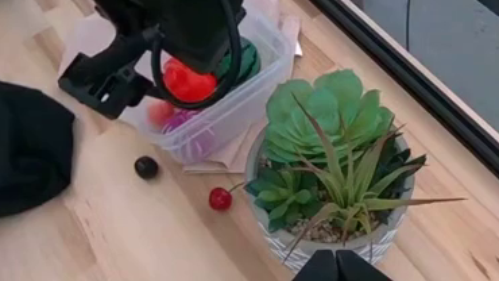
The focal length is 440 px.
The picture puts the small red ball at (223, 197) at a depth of 44.9 cm.
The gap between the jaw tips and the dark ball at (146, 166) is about 40.2 cm.
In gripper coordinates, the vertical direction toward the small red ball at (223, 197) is down.
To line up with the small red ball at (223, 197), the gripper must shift left.
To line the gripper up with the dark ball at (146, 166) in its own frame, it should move 17.4 cm left and 8.2 cm down.
